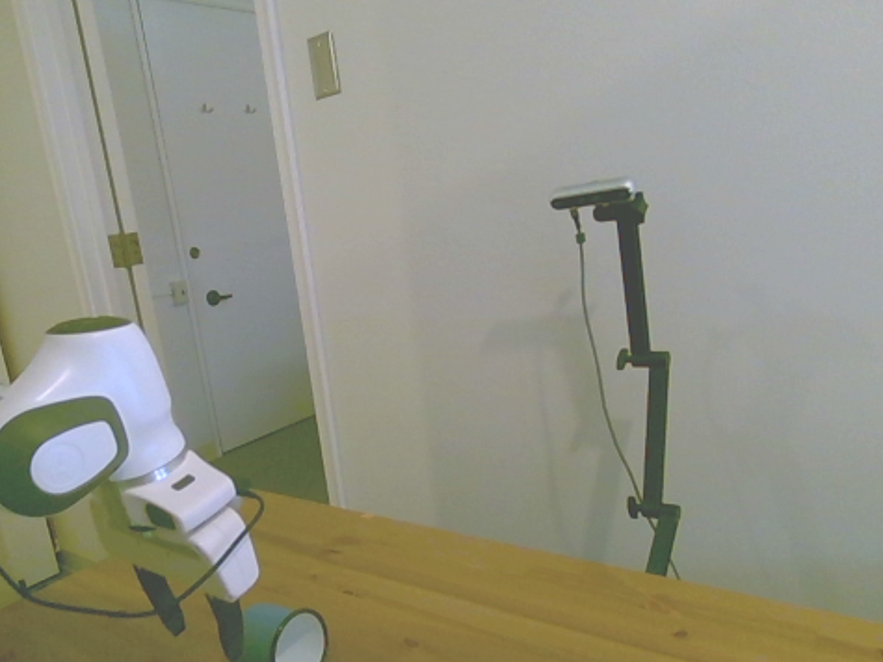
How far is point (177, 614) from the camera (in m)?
0.77
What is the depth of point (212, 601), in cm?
68.1
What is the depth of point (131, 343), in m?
0.60
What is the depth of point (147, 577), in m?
0.74
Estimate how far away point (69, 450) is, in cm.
55.3
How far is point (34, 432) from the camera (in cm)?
53.5
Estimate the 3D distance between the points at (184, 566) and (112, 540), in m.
0.11
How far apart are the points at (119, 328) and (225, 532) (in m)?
0.19
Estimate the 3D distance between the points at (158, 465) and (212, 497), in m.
0.05
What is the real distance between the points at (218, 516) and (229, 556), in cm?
3.6
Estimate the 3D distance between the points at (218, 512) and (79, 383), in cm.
15.7
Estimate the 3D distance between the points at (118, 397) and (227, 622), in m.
0.24
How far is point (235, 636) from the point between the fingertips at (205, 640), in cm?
5.6
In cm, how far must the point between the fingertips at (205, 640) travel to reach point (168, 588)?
6.5
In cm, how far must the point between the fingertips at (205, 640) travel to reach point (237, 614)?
7.3
